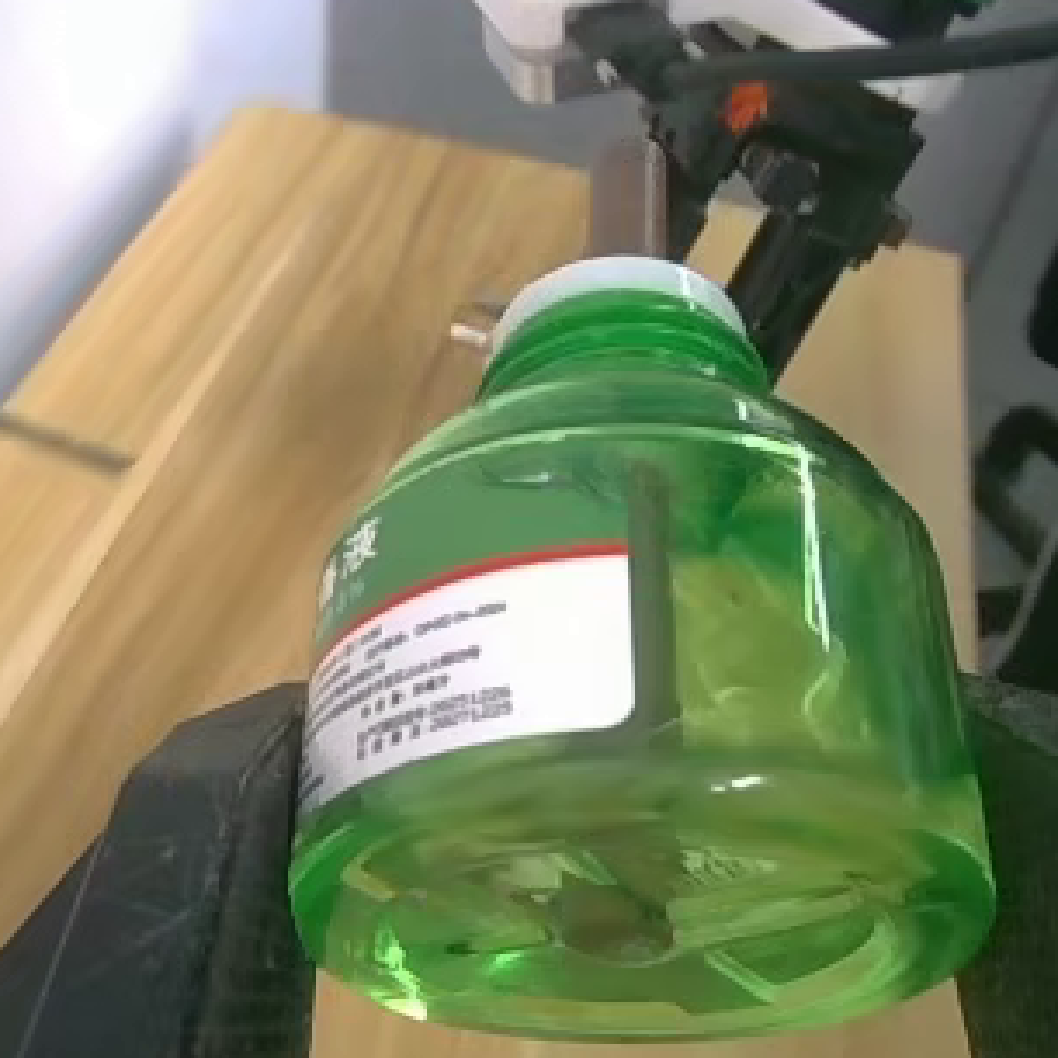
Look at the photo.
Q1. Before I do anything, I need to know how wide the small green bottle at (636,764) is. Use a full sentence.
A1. The span of the small green bottle at (636,764) from edge to edge is 3.9cm.

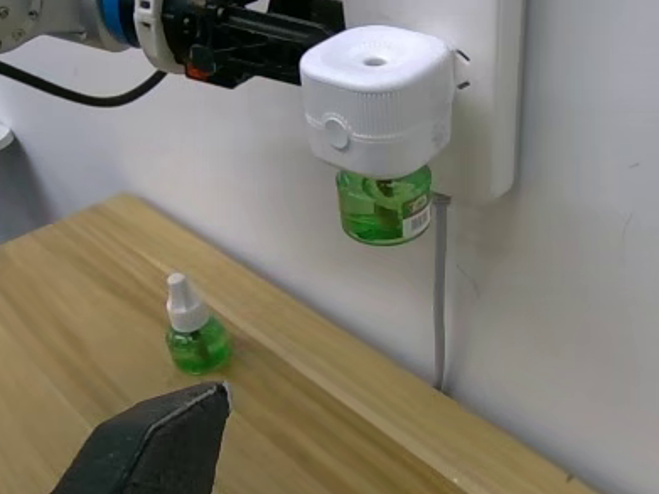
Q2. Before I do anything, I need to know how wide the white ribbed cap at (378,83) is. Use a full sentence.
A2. The span of the white ribbed cap at (378,83) from edge to edge is 6.4cm.

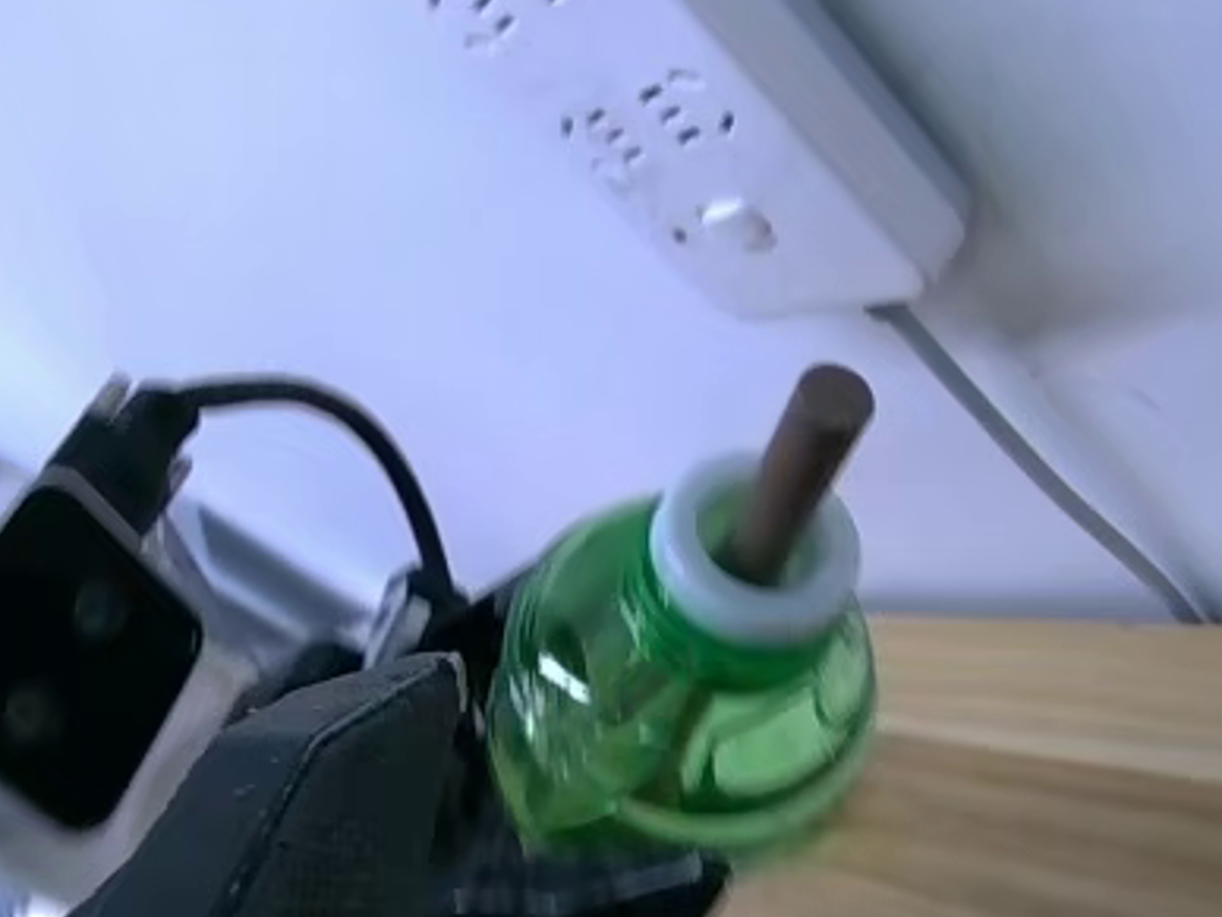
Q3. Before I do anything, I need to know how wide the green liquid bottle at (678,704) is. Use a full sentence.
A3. The span of the green liquid bottle at (678,704) from edge to edge is 4.5cm.

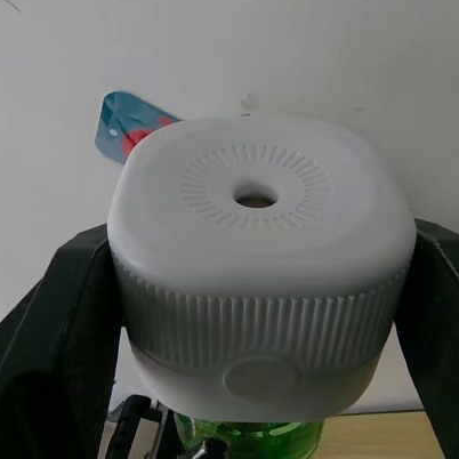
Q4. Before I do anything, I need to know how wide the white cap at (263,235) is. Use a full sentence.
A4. The span of the white cap at (263,235) from edge to edge is 4.7cm.

